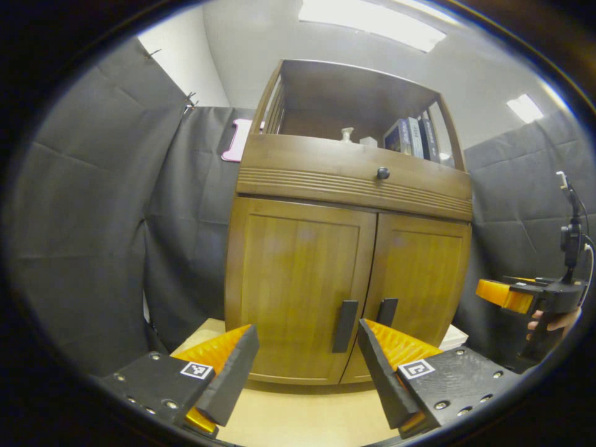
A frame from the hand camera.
Of the point at <226, 354> and the point at <439, 226>, the one nearer the lens is the point at <226, 354>.
The image puts the point at <397, 288> at a depth of 12.0 inches.
The range from the camera to the point at <230, 342> is 3.9 inches.
The camera sees the point at <272, 298> at a depth of 11.8 inches.
Along the camera's viewing axis, the point at <250, 307> is 11.8 inches out.
The camera sees the point at <388, 311> at a depth of 11.4 inches.
In the real scene, the point at <230, 342> and the point at <272, 298> are separated by 8.1 inches, point to point.
